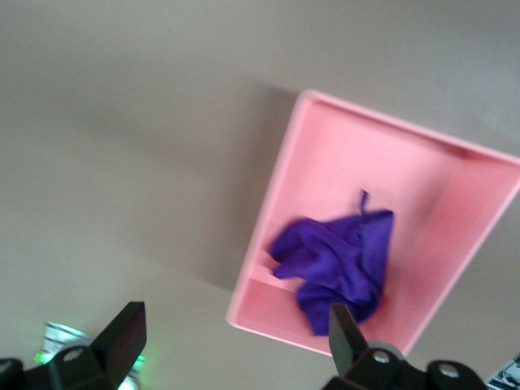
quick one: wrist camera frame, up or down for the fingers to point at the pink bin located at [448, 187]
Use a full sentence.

In my own camera frame, to point at the pink bin I have to go up.

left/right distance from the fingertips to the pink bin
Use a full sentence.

I need to move sideways to line up with the pink bin, and the move is 27 centimetres right.

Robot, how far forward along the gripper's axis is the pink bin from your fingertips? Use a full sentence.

Along the tool axis, the pink bin sits beyond the tool tip by 27 centimetres.

